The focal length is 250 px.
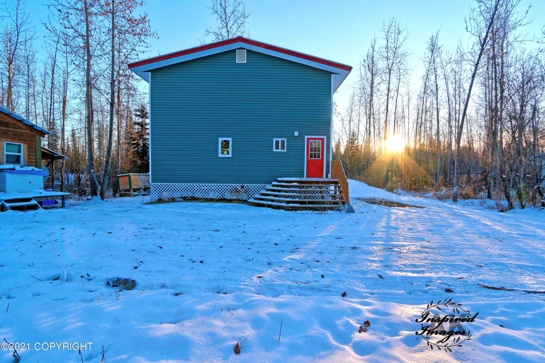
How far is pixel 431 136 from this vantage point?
33875mm

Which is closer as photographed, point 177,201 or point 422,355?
point 422,355

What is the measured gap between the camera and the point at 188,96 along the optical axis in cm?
1220

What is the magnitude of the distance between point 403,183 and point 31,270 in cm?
2306

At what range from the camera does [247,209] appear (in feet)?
32.2

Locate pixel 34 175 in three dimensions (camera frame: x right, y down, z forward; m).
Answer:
(-10.74, -0.26, 11.32)

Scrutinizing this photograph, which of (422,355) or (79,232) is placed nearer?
(422,355)

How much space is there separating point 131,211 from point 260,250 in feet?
21.0

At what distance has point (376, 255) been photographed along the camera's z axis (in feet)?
14.9

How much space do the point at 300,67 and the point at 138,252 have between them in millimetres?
10833

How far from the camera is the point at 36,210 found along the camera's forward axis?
9578 mm

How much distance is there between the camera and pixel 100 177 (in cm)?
2380

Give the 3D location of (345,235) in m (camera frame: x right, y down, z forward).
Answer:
(1.72, 1.29, 5.96)

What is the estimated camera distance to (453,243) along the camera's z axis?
17.7 feet

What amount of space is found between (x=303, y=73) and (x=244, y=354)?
12.2 meters

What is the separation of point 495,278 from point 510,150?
1017 centimetres

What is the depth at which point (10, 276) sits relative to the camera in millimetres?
3305

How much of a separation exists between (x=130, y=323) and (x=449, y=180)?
27335 millimetres

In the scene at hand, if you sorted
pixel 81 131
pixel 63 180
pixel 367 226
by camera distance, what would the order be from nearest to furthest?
pixel 367 226, pixel 63 180, pixel 81 131

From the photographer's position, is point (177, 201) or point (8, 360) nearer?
point (8, 360)

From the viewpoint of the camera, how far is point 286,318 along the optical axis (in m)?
2.34

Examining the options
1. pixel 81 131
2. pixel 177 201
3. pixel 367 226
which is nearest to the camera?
pixel 367 226

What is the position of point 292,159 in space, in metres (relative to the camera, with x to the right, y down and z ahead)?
(0.97, -1.04, 12.18)
